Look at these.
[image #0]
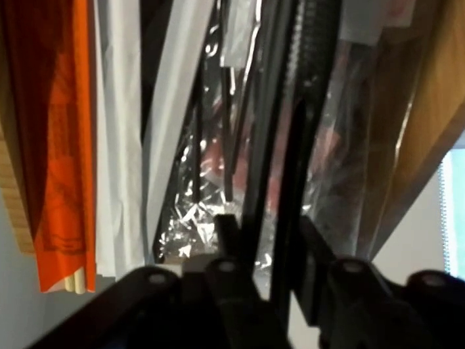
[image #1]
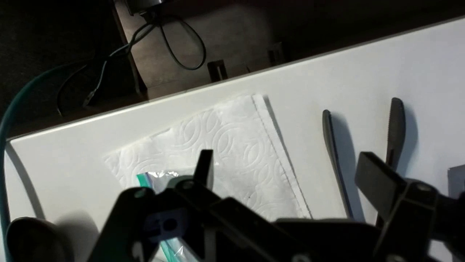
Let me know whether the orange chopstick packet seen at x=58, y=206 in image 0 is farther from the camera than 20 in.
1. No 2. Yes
1
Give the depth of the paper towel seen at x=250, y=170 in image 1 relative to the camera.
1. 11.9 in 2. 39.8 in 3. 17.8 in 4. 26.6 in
1
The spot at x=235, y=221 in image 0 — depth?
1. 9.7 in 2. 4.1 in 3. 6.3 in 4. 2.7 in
3
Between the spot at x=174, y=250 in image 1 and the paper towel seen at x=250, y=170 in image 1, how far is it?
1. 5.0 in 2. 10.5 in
1
